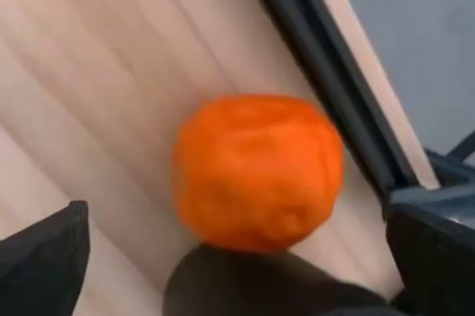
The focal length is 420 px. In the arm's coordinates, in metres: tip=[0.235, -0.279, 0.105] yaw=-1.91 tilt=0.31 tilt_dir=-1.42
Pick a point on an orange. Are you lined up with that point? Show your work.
Orange: pixel (258, 150)
Spot straight below the gripper: (187, 158)
Error right in the picture ≈ 0.024 m
Error up in the picture ≈ 0.005 m
Picture right, in the arm's axes = (cos(yaw), sin(yaw)) = (cos(-1.91), sin(-1.91)) = (-0.333, -0.943)
Picture up, in the arm's axes = (-sin(yaw), cos(yaw)) = (0.943, -0.333)
Move = error right * picture right + error up * picture up = 0.024 * (-0.333, -0.943) + 0.005 * (0.943, -0.333) = (-0.003, -0.024) m
New position = tip + move = (0.235, -0.279) + (-0.003, -0.024) = (0.232, -0.303) m
Distance to move = sqrt((-0.003)^2 + (-0.024)^2) = 0.024 m
Lined up (within 0.02 m)? 0.024 >= 0.02, so no
